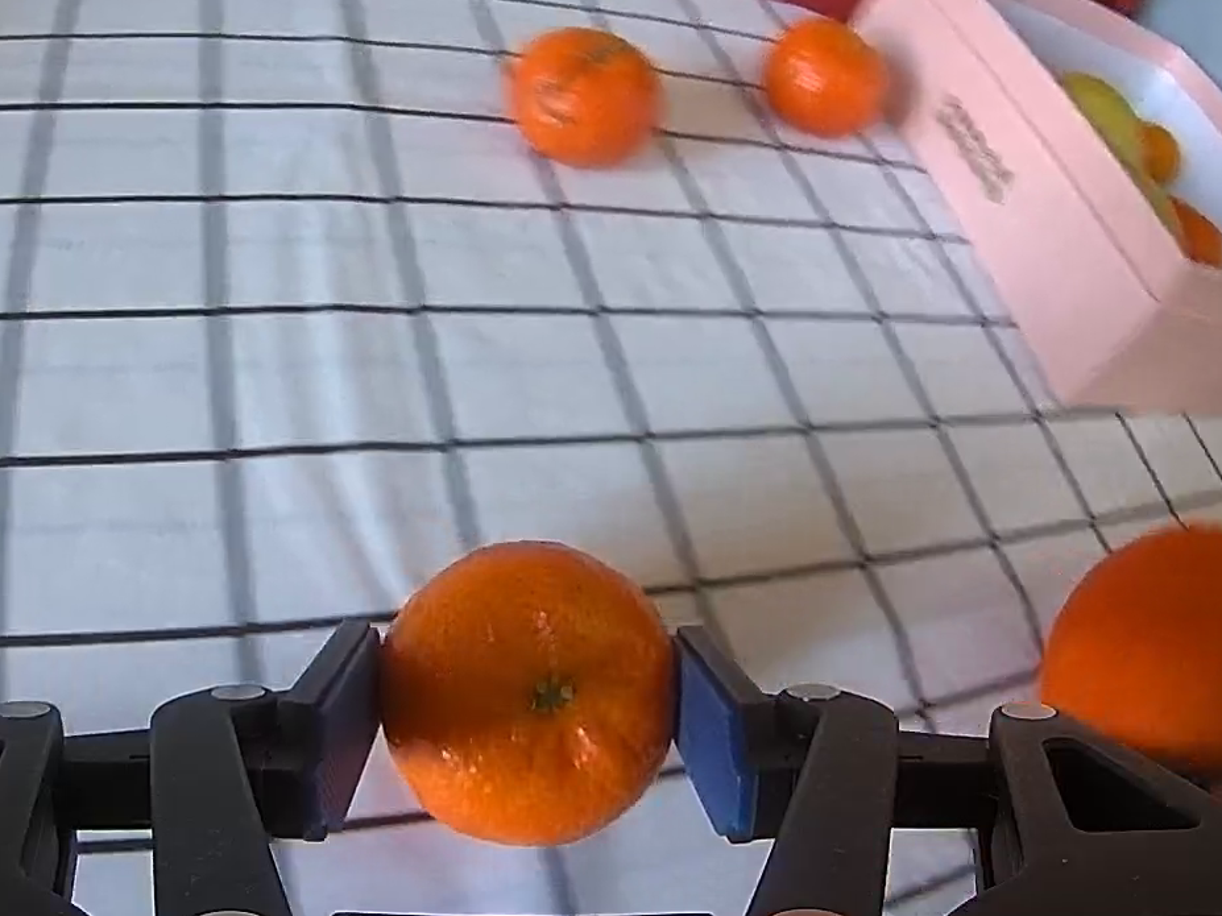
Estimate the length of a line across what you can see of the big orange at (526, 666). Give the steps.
True span ≈ 4.4 cm
Endpoints: (526, 542), (526, 845)
Span in pixels = 845 - 542 = 303 px
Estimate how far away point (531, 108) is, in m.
0.27
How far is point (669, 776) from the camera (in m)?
0.18
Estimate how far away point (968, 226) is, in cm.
32.8
